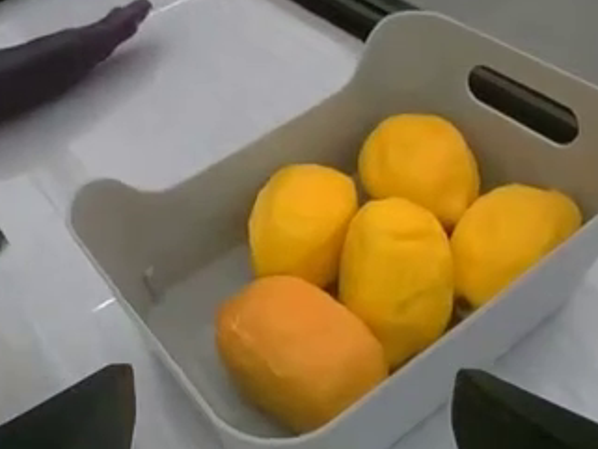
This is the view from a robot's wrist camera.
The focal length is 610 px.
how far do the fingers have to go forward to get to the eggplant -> 12.2 inches
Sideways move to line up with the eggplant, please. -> Left 6.6 inches
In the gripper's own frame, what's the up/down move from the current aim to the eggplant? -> Up 1.6 inches
